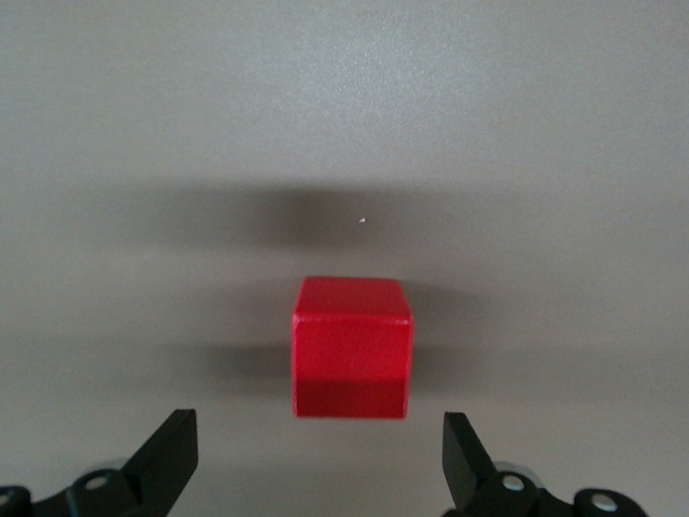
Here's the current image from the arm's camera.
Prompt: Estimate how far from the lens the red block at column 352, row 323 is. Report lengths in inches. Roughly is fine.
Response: Roughly 7 inches.

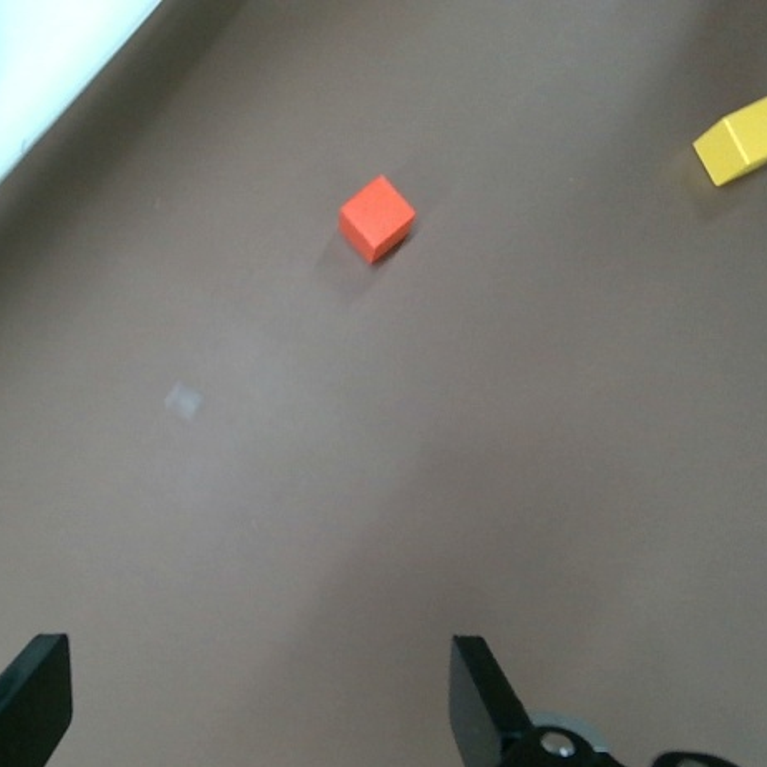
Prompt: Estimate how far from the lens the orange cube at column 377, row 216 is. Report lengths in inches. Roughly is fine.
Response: Roughly 23 inches.

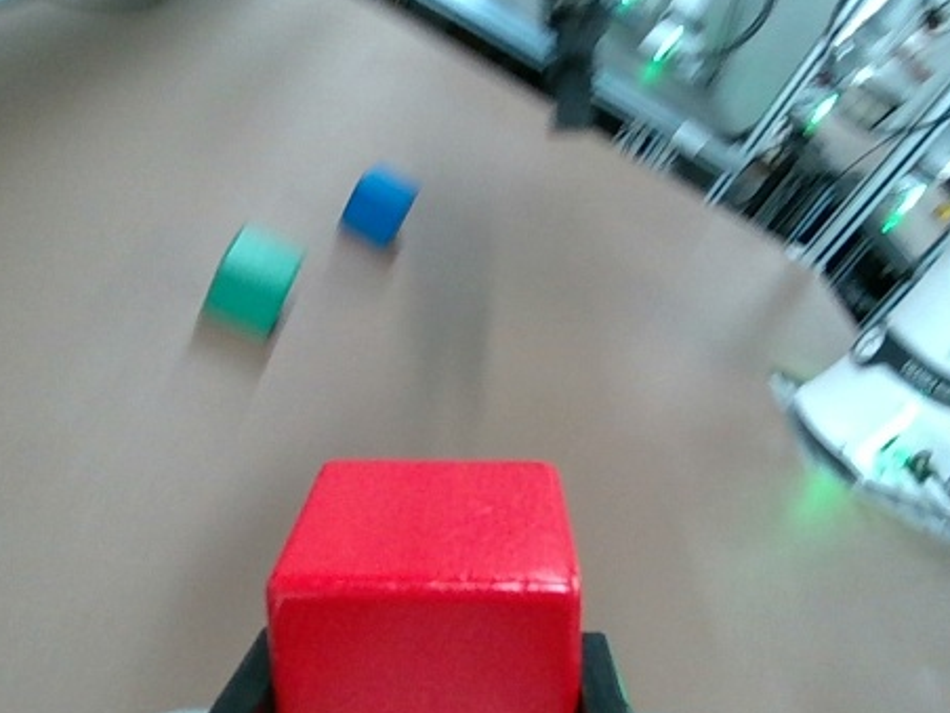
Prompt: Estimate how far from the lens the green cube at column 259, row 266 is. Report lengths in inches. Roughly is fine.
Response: Roughly 23 inches.

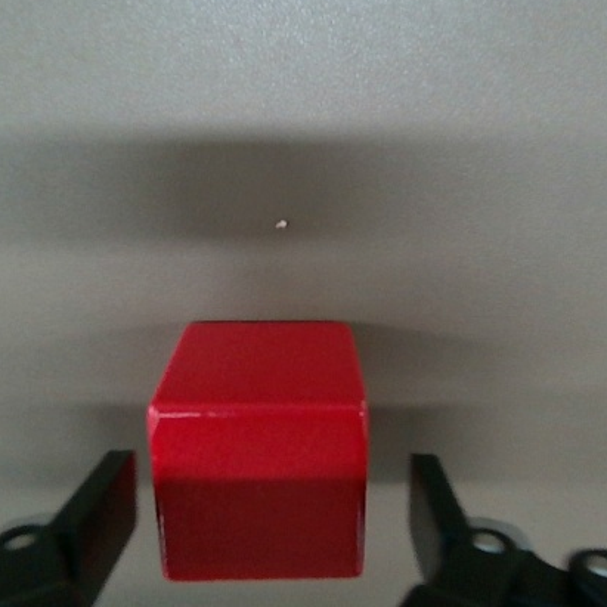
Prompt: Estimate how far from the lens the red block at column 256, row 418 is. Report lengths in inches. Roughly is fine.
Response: Roughly 5 inches.

